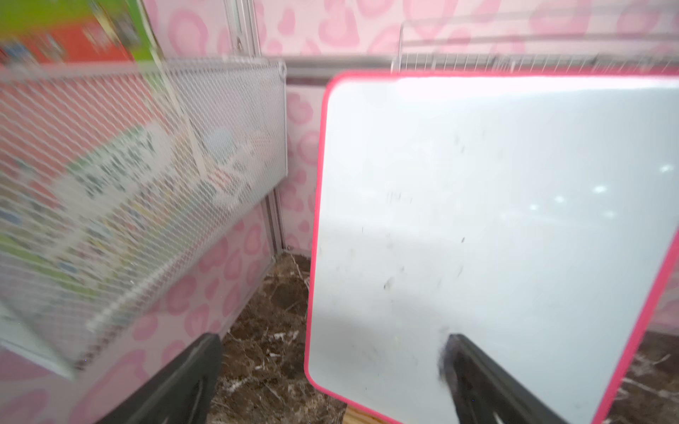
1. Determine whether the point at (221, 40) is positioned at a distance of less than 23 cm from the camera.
No.
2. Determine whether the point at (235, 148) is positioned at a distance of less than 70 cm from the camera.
Yes.
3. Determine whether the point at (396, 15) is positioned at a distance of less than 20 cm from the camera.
No.
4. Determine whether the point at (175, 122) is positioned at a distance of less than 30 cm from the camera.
Yes.
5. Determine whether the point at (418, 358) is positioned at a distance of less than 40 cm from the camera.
Yes.
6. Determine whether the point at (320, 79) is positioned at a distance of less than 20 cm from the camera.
No.
